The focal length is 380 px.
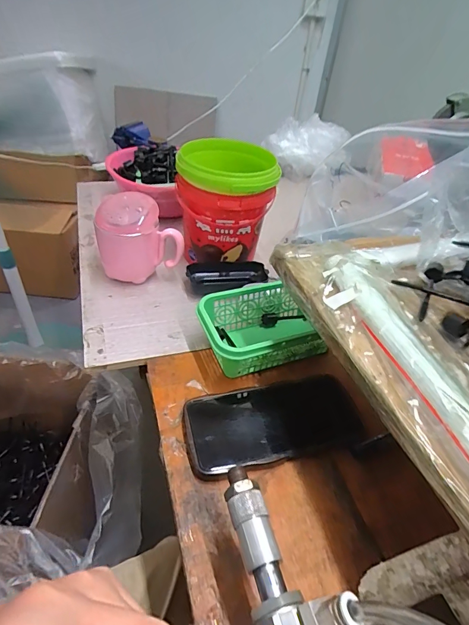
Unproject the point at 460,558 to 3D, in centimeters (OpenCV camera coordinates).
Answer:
(14.4, 15.7, 24.0)

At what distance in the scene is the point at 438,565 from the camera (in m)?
0.240

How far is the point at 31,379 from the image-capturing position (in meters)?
0.757

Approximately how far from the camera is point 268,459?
32.7 centimetres

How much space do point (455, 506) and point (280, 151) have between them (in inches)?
29.64

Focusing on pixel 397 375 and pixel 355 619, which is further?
pixel 397 375

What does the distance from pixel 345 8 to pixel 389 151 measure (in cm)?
91.5

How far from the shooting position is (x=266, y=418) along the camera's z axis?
361mm

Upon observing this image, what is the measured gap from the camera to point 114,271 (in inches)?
20.11

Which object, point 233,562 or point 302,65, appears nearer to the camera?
point 233,562

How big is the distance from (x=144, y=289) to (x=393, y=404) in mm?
367

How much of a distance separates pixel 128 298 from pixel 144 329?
62 mm

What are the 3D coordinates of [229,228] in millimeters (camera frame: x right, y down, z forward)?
(-7, -111, 492)

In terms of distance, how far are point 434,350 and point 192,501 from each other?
21.8 centimetres

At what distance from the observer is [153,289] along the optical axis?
516mm

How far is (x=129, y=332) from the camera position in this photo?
0.449 meters

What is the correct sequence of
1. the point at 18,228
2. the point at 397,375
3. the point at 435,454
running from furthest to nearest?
1. the point at 18,228
2. the point at 397,375
3. the point at 435,454

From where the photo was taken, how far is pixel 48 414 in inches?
32.47

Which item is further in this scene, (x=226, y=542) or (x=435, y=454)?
(x=226, y=542)

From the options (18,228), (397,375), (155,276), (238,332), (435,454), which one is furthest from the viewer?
(18,228)

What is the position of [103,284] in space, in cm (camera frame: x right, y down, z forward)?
(-17.7, -3.8, 50.9)

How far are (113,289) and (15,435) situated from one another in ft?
1.971

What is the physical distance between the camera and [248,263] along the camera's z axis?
0.541m
